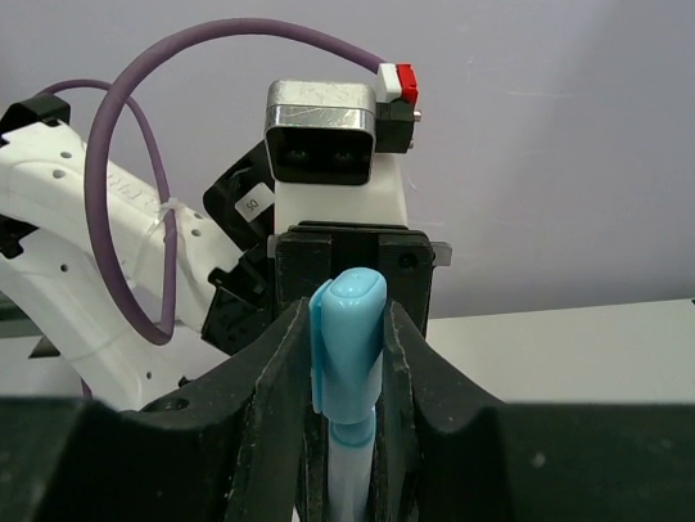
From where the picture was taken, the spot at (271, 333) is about 12cm away.
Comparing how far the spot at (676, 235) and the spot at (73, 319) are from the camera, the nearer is the spot at (73, 319).
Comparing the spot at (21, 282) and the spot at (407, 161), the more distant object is the spot at (407, 161).
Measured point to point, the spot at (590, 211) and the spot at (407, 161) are 29cm apart.
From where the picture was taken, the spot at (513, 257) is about 77cm away.
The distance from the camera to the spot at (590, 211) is 73cm.
